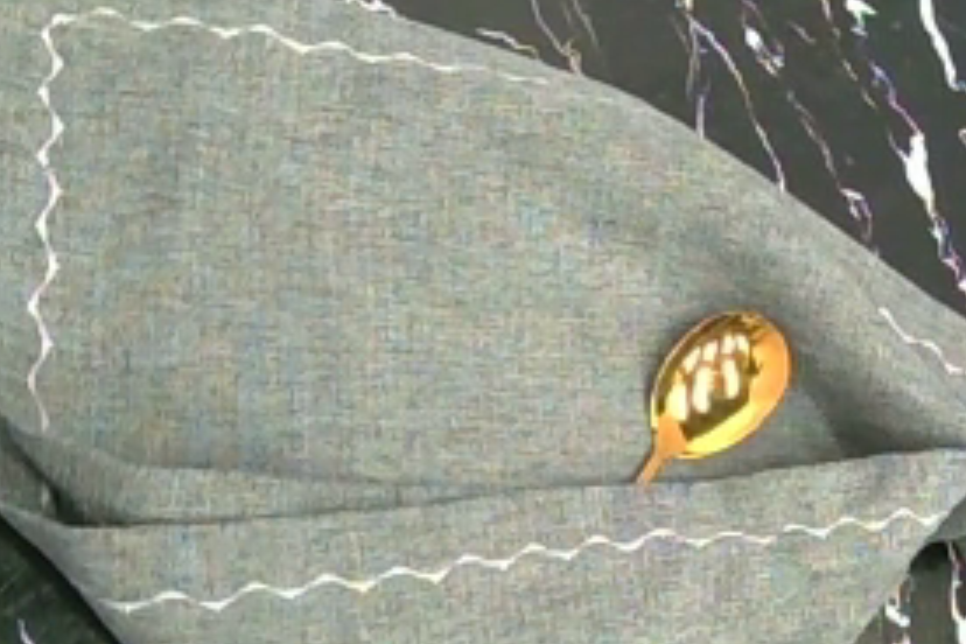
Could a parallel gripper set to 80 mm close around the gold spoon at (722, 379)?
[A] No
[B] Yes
B

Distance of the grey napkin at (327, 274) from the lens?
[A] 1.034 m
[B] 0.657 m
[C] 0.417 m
C

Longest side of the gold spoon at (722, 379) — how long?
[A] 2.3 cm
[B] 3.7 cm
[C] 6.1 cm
C

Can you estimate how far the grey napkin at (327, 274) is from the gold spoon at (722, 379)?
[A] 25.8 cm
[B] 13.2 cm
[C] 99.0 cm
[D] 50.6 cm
B

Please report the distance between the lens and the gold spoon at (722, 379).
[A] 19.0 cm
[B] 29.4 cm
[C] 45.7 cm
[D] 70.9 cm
C

